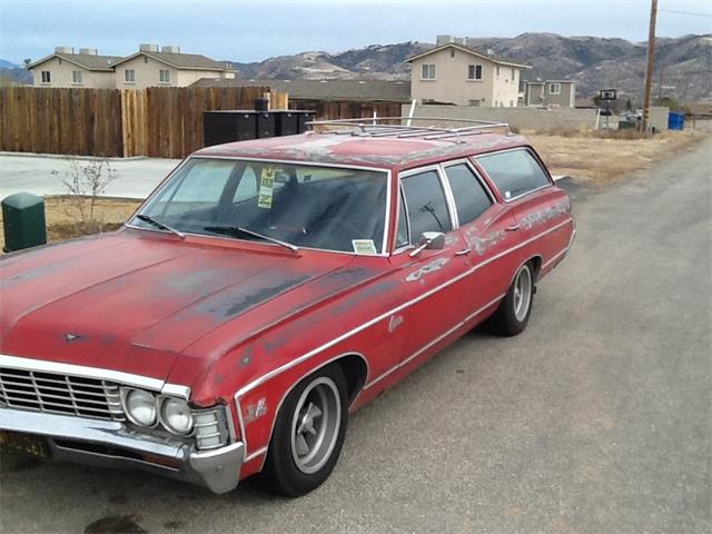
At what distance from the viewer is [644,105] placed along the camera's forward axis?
123 feet

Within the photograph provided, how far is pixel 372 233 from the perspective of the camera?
173 inches

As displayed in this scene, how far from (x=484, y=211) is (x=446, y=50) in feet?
225

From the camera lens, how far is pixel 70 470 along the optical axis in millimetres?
3842

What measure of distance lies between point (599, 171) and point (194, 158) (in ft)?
53.3

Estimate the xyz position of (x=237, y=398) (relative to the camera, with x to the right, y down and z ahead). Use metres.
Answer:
(-0.46, 0.51, 3.04)

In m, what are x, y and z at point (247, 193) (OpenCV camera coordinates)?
(-0.66, -0.45, 4.76)

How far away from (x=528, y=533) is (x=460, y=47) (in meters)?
70.2

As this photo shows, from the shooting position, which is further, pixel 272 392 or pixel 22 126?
pixel 22 126

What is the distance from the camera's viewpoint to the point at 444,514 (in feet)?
11.6

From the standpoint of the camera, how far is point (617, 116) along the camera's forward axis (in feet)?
202

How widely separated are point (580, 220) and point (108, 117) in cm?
1271

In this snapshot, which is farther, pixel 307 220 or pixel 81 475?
pixel 307 220

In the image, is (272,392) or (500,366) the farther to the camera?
(500,366)

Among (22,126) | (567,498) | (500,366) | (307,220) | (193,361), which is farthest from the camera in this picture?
(22,126)

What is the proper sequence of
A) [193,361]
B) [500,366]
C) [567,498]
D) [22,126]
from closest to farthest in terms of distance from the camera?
[193,361]
[567,498]
[500,366]
[22,126]

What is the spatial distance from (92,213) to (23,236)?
12.3 feet

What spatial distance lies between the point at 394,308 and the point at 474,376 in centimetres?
149

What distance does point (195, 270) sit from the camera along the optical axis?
3.94 m

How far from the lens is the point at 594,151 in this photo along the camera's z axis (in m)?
26.9

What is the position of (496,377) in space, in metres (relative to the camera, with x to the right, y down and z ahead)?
(0.96, 0.76, 5.35)

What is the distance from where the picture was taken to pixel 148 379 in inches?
118

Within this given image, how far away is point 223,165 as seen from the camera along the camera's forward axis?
16.5 ft
